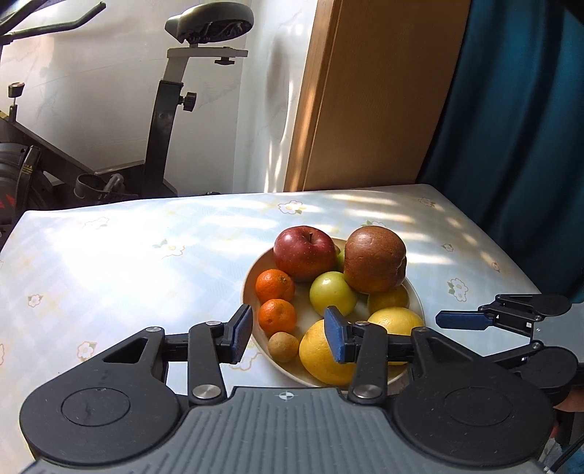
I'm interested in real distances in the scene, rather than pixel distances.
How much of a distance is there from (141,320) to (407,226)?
424 millimetres

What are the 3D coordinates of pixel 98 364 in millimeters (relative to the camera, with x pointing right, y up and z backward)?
(-57, -35, -61)

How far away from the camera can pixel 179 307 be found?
0.264m

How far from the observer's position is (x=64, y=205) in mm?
621

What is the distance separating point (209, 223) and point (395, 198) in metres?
0.361

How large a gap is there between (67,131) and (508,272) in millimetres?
1350

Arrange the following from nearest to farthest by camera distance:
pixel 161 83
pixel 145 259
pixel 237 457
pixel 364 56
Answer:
pixel 237 457
pixel 145 259
pixel 364 56
pixel 161 83

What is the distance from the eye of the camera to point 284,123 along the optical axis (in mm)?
551

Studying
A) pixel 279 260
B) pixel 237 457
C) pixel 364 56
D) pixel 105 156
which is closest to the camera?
pixel 237 457

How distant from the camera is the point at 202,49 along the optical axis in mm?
510

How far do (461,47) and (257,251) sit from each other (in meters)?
0.609

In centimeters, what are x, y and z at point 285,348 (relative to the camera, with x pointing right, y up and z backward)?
(-0.1, -8.6, -22.0)

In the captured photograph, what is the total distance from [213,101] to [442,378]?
1.032 meters

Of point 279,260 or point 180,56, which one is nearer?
point 279,260

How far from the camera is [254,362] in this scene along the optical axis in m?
0.235

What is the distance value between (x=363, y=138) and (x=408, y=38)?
0.223 m

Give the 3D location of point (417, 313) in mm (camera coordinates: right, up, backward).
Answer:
(146, -74, -275)

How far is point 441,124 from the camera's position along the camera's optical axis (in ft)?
1.687

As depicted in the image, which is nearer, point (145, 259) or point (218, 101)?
point (145, 259)

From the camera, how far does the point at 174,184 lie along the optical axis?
103.6 cm

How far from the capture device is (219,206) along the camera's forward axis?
40.7 cm

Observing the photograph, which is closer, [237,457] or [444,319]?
[237,457]

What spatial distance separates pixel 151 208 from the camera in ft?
1.248
